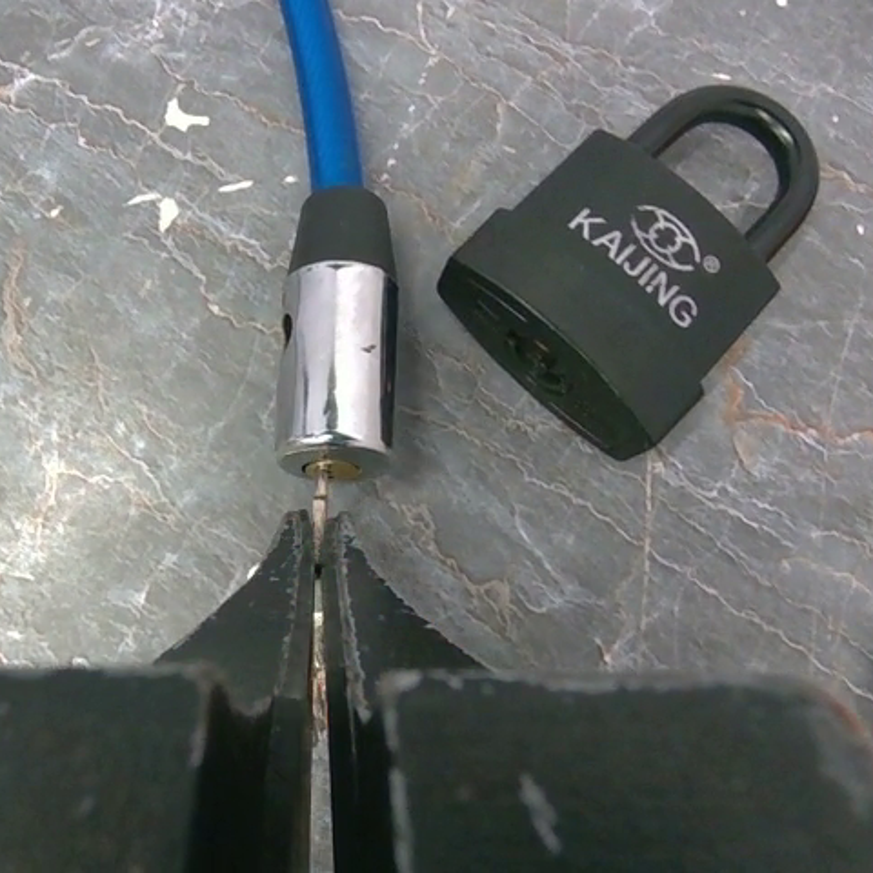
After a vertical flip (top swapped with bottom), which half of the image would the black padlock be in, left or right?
Right.
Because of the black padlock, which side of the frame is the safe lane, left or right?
Left.
